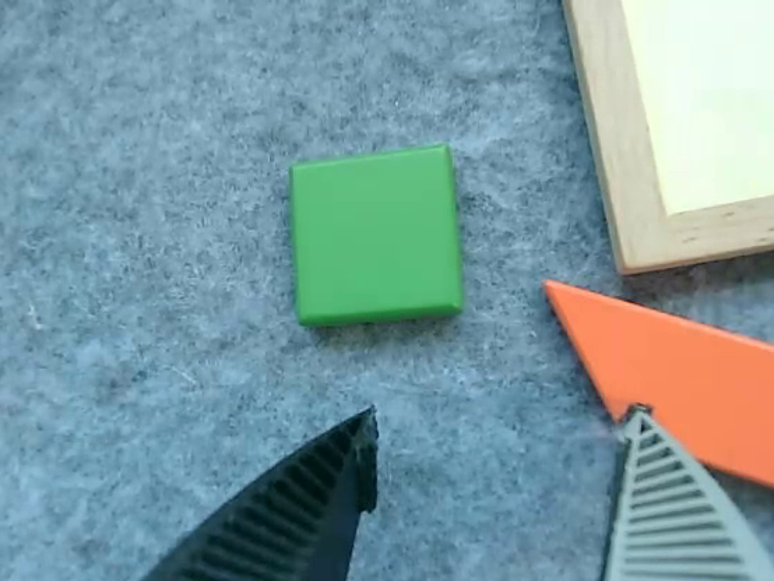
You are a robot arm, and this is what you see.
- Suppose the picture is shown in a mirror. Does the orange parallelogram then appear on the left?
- yes
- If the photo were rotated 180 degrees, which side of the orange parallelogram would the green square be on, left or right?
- right
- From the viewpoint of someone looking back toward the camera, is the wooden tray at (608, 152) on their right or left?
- left
